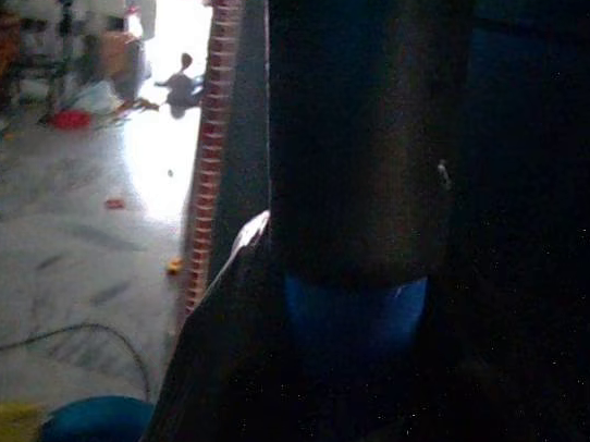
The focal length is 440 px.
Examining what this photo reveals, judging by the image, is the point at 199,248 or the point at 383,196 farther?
the point at 199,248

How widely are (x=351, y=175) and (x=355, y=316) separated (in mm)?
19

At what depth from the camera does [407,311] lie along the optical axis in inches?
2.51

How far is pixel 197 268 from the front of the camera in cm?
66.6

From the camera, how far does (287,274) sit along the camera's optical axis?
0.209ft

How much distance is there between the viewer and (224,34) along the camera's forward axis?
0.517 metres

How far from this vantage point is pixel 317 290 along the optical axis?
61mm

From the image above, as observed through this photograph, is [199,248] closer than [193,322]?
No

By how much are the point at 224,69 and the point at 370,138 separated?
520 millimetres

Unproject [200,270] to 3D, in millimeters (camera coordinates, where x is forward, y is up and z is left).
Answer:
(666, -74, 140)

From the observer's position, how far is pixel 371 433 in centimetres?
6.7

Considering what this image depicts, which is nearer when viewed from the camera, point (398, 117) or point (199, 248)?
point (398, 117)

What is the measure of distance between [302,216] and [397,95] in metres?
0.020

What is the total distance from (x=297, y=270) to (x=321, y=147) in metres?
0.017

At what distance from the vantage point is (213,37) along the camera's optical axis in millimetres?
519

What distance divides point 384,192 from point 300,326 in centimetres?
2.3

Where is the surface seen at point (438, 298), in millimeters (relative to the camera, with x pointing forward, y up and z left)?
(68, -12, -22)

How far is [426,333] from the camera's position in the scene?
0.226ft

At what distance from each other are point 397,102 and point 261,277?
3.2 cm

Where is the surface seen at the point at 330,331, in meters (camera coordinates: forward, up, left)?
(0.063, -0.016, -0.005)

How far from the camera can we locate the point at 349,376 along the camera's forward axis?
0.065 meters
